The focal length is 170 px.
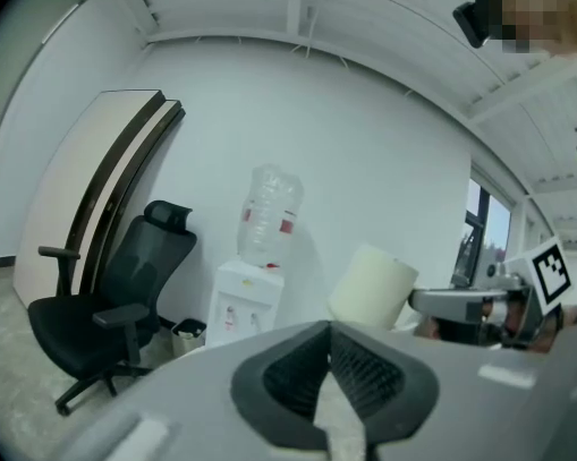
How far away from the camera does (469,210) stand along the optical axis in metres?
1.471

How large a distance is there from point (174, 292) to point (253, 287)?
2.898ft

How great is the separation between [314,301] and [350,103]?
1617 mm

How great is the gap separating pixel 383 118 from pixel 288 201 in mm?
1233

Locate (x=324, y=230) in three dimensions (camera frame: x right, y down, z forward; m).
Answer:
(0.250, -0.001, 1.165)

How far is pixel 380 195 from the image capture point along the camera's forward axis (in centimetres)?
117.2

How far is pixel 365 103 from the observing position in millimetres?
1191

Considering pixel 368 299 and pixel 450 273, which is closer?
pixel 368 299

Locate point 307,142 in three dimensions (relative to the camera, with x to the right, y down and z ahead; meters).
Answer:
(0.126, -0.653, 1.182)

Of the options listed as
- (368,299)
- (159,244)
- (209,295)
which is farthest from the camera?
(209,295)

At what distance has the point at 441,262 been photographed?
3.816ft

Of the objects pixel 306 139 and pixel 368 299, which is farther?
pixel 306 139

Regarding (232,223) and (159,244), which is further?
(232,223)

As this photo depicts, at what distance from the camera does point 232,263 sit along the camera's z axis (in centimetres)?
77.3

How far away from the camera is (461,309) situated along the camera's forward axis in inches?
4.17

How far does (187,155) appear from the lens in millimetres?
1180

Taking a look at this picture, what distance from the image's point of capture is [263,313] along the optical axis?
0.711 metres

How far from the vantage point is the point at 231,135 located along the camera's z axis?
118.4cm

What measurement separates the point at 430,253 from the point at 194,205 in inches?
75.58

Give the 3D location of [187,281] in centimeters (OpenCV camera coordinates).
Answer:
(-74.0, 35.8, 115.7)

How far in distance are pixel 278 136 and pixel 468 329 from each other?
1372 mm

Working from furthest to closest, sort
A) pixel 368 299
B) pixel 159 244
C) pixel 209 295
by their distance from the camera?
pixel 209 295, pixel 159 244, pixel 368 299

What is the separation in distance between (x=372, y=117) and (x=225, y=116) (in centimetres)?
118.5
